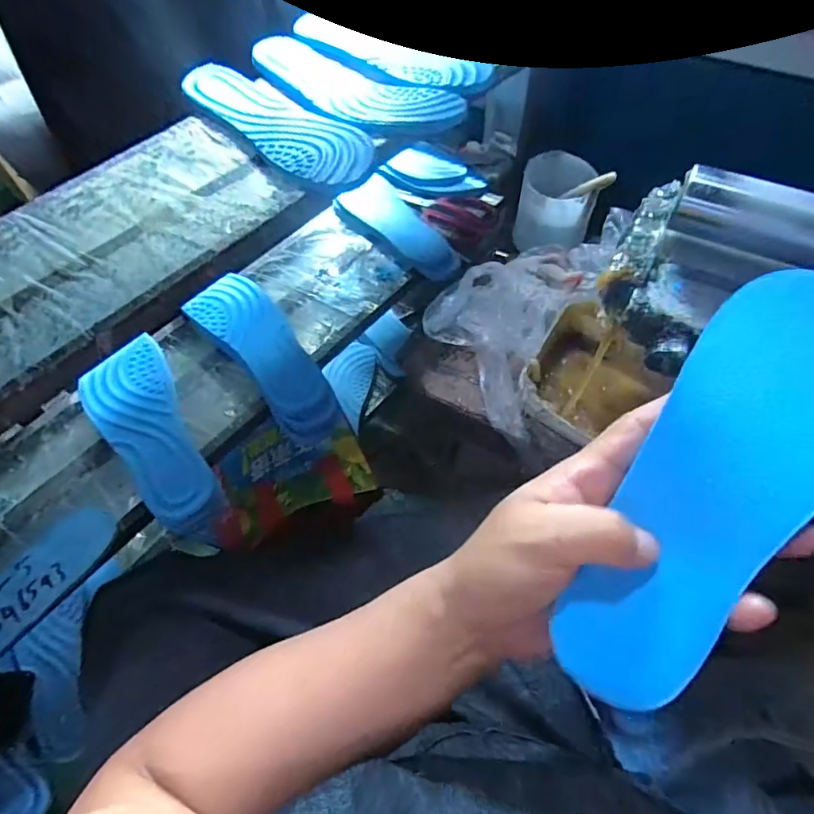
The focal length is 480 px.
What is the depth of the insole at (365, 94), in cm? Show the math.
Endpoints: (251, 51), (461, 121)
Actual size: about 23.4 cm
Apparent size = sqrt((461 - 251)^2 + (121 - 51)^2) = 221 px
Depth = focal length * actual size / apparent size = 480 * 23.4 / 221 = 50.8 cm
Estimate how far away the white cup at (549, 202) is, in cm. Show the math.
Endpoints: (556, 150), (556, 248)
Actual size: about 12.4 cm
Apparent size = 248 - 150 = 98 px
Depth = focal length * actual size / apparent size = 480 * 12.4 / 98 = 60.7 cm
